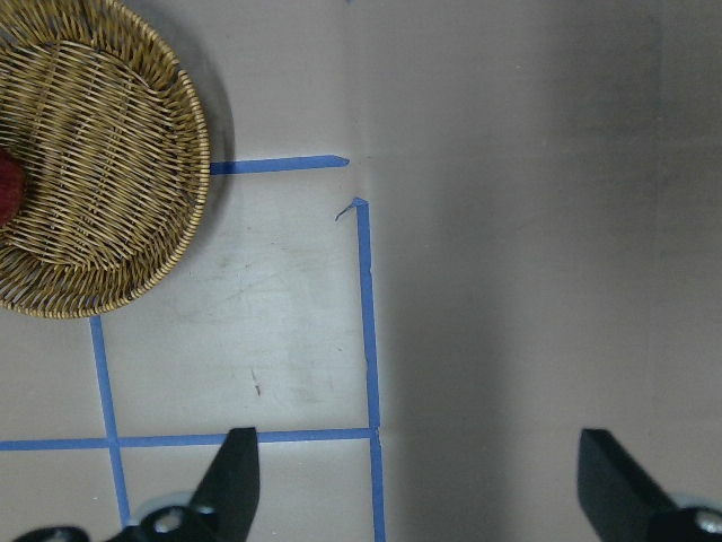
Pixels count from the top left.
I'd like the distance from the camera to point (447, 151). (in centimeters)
41.8 centimeters
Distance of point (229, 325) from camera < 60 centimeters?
yep
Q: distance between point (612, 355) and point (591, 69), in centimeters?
23.2 centimeters
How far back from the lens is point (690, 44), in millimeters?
397 millimeters
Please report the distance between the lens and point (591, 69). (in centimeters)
40.2 centimeters
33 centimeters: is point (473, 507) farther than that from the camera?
yep
